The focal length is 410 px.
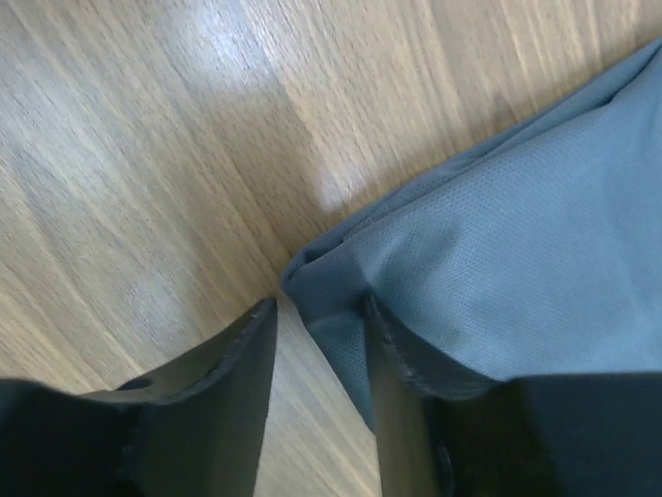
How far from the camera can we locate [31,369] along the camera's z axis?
0.139 metres

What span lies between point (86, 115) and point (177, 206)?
37mm

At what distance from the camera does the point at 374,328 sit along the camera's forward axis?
11.4 cm

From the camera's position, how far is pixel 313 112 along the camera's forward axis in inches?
5.35

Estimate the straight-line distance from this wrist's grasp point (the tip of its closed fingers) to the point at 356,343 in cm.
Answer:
2.1

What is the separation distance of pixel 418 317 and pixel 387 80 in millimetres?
85

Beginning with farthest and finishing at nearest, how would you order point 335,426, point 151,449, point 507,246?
point 335,426 → point 507,246 → point 151,449

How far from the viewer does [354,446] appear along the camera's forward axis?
185mm

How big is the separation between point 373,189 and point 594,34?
0.102 metres

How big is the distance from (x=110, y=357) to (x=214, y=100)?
3.81 inches

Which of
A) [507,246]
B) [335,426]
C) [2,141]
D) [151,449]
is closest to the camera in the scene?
[151,449]

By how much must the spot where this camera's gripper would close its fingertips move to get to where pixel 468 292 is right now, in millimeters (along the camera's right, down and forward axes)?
(55, -4, 3)

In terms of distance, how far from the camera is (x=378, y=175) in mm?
148

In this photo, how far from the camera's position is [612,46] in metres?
0.155

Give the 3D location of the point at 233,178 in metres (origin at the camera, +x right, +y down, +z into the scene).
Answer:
(-0.033, -0.024, 0.136)

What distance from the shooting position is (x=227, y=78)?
0.127 m

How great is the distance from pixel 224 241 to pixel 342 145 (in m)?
0.053

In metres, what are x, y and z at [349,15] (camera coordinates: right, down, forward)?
(0.005, -0.075, 0.129)

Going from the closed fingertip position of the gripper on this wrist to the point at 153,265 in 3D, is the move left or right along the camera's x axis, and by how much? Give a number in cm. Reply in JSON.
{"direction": "left", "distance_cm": 5.6}

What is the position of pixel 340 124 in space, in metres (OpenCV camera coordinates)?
(0.003, -0.043, 0.139)

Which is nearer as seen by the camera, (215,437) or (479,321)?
(215,437)

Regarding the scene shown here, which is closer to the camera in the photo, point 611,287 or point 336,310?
point 336,310

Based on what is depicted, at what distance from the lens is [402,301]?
0.149 metres

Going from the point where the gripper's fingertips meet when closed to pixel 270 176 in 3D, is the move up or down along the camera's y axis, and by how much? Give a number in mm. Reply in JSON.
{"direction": "up", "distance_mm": 45}

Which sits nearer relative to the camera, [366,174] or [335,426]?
[366,174]

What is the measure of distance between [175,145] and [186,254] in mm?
36

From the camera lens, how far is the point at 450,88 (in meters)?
0.144
